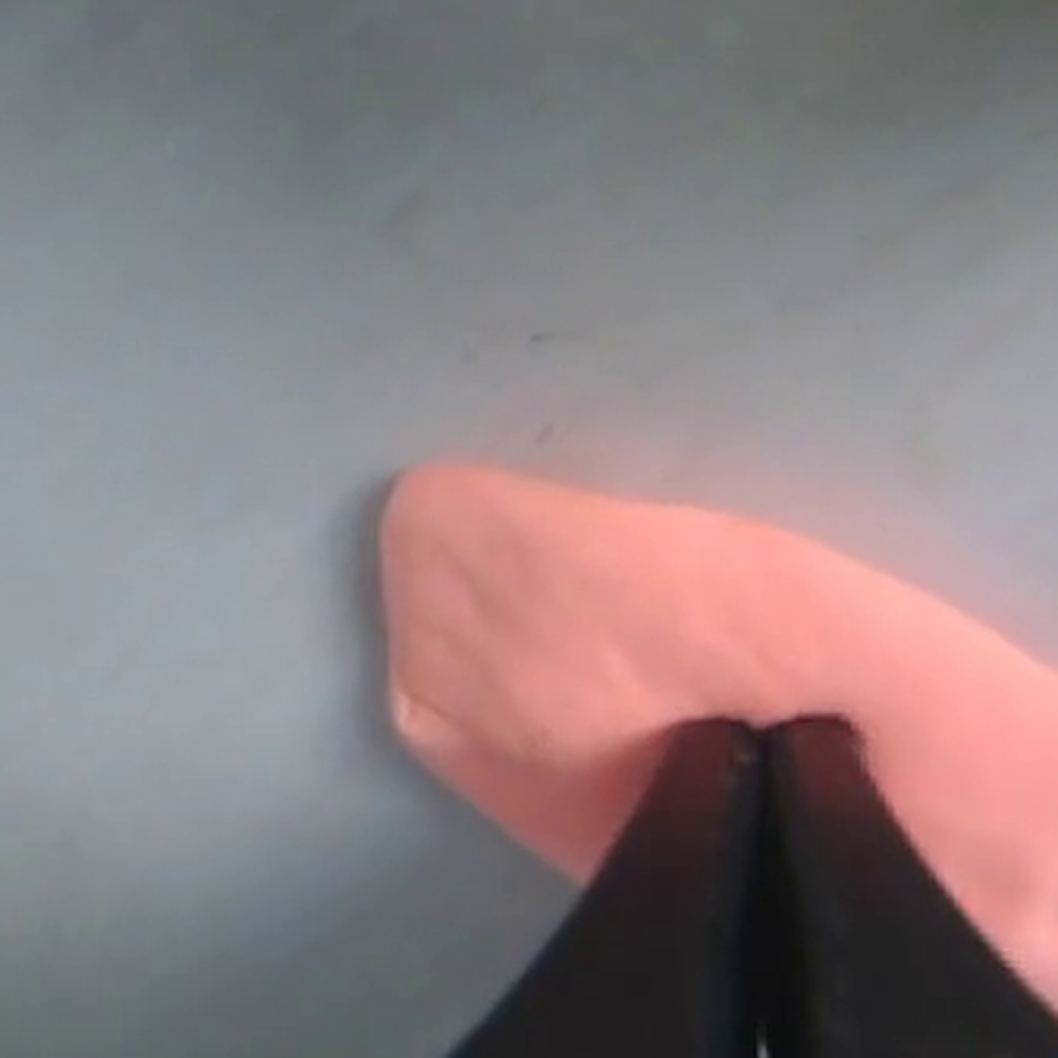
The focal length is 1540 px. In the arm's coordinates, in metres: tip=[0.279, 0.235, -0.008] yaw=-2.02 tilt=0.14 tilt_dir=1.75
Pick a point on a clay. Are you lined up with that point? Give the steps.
Clay: at (566, 620)
Where the gripper would land: (778, 748)
Gap right in the picture: about -0.017 m
Gap up in the picture: about 0.016 m
Picture right, in the arm's axes = (cos(yaw), sin(yaw)) = (cos(-2.02), sin(-2.02)) = (-0.434, -0.901)
Picture up, in the arm's axes = (-sin(yaw), cos(yaw)) = (0.901, -0.434)
Move = gap right * picture right + gap up * picture up = -0.017 * (-0.434, -0.901) + 0.016 * (0.901, -0.434) = (0.022, 0.008) m
Target = tip + move = (0.279, 0.235) + (0.022, 0.008) = (0.301, 0.243) m
Length of the move = sqrt(0.022^2 + 0.008^2) = 0.023 m
Lined up (within 0.02 m)? 0.023 >= 0.02, so no
